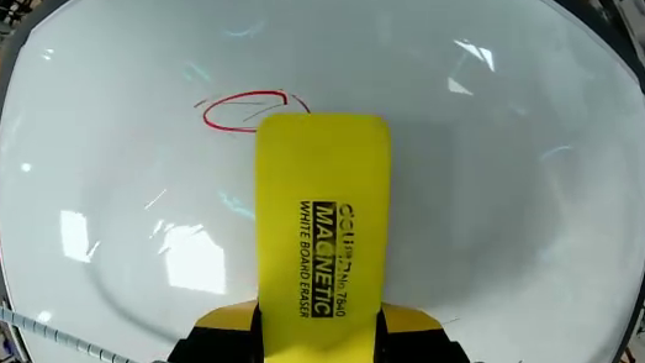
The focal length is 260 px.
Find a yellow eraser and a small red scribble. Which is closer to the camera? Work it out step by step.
Yellow eraser: at (321, 171), depth ≈ 8.5 cm
Small red scribble: at (258, 93), depth ≈ 11.9 cm
Depths: 8.5 < 11.9
Answer: yellow eraser
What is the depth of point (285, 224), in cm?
8.4
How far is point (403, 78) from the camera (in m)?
0.117
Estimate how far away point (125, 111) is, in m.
0.121
